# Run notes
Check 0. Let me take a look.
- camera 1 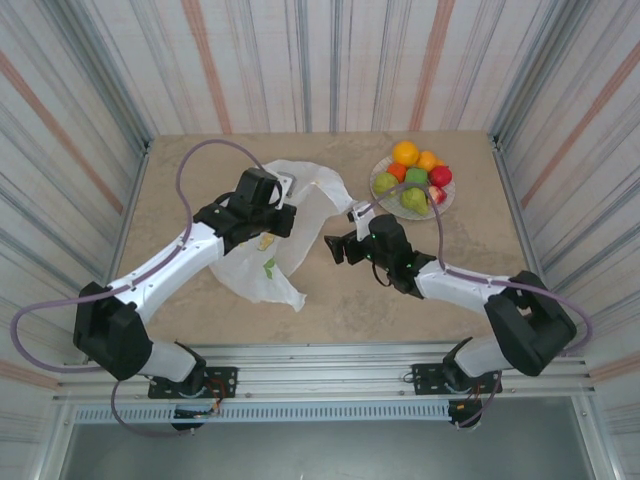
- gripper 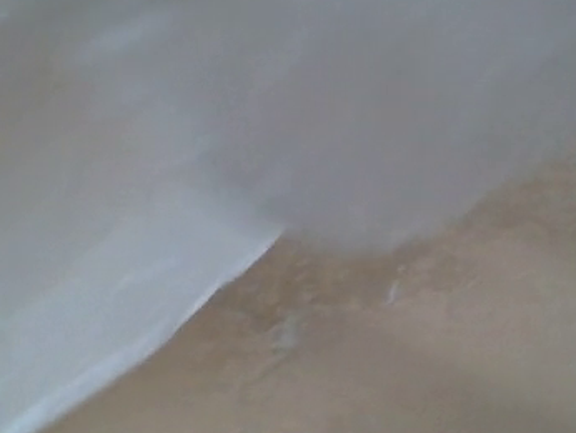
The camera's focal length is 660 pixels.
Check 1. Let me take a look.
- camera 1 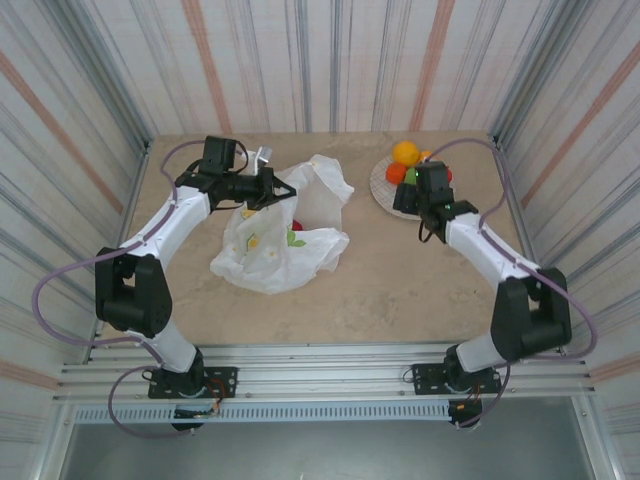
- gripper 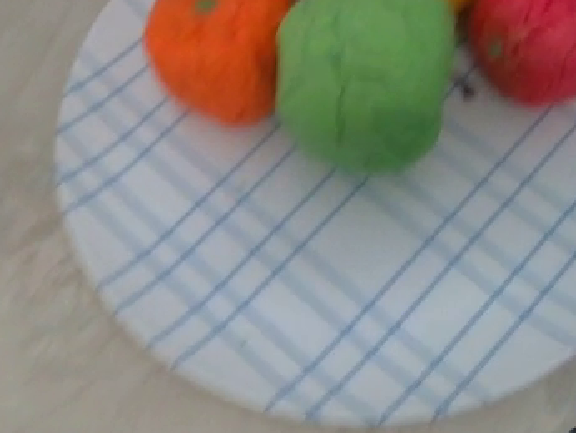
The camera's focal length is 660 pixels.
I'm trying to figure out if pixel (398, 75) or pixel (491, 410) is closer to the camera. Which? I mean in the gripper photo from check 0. Pixel (491, 410), by the look of it.
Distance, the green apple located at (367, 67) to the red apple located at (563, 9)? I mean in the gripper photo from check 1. approx 73 mm
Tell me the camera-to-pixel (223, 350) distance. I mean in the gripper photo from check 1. Looks like 242 mm.
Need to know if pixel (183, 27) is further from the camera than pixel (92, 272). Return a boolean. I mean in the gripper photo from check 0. true
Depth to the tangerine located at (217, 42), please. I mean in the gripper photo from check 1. 239 mm from the camera.
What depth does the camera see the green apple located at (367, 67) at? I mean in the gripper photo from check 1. 212 mm.
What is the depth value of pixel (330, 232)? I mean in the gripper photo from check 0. It's about 271 mm away.
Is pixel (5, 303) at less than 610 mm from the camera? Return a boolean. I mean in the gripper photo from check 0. true
